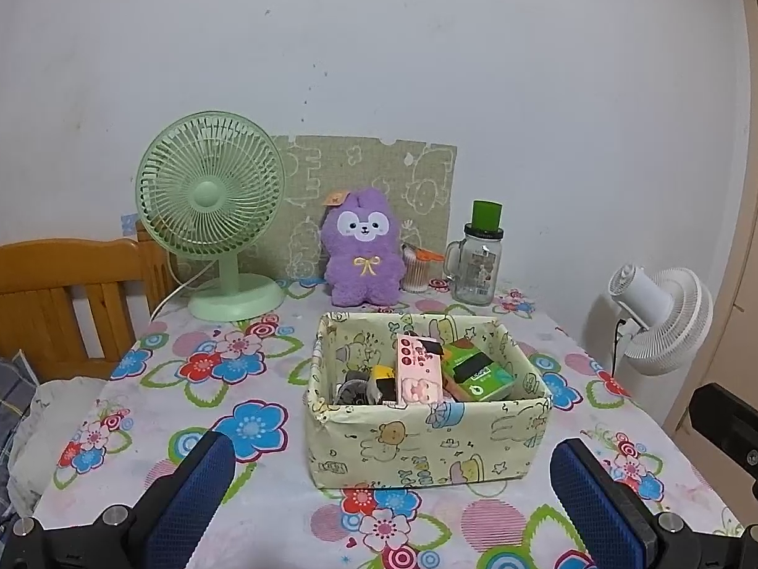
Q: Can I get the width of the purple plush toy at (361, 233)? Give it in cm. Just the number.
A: 12.3
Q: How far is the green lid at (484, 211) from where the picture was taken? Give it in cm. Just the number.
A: 62.2
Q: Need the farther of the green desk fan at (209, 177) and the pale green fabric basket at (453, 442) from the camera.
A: green desk fan
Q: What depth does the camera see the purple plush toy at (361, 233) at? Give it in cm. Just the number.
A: 63.3
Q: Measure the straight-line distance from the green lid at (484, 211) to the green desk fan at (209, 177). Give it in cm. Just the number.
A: 44.2
